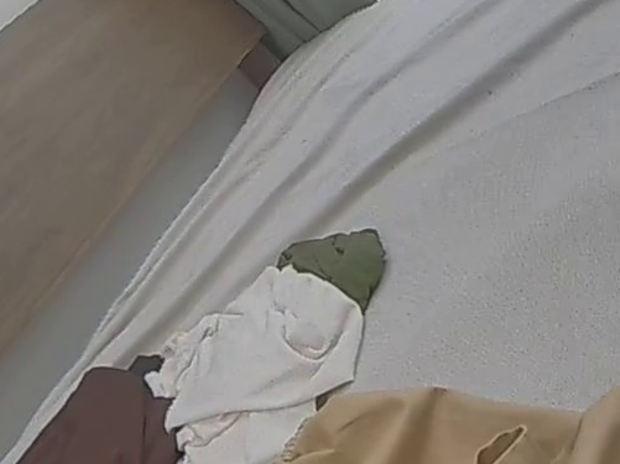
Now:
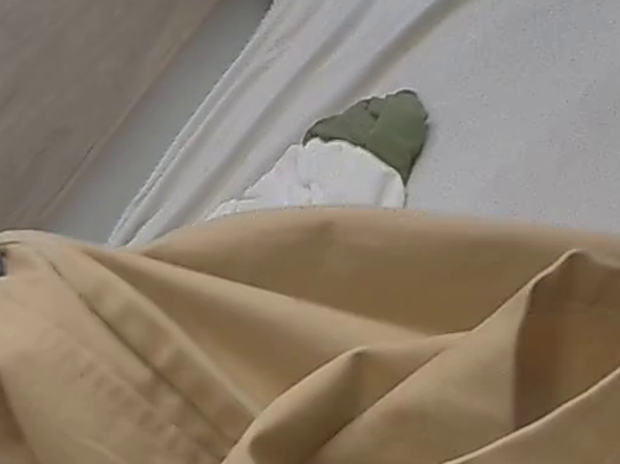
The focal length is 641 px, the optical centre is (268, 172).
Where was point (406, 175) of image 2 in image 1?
[364, 306]
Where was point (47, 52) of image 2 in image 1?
[42, 153]
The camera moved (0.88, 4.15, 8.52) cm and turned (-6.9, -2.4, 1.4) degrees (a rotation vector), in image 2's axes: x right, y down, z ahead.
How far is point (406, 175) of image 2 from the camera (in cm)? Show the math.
Same point in image 1: (364, 306)
Lens distortion: small
Corrected for the turn = (364, 306) rotated by (6.9, 2.4, -1.4) degrees = (392, 225)
Shift in y = 225 - 175 = 50 px
Pixels from centre = 225 - 172 = 53 px
Depth = (focal length * move down - pixels from centre * move ahead) / shift = (641 * 4.15 - 53 * 8.52) / 50 = (2660.15 - 451.56) / 50 = 2208.59 / 50 = 44.2 cm
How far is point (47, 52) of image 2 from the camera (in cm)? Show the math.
Same point in image 1: (42, 153)
Lens distortion: too large to triangulate
Estimated depth ≈ 101.8 cm
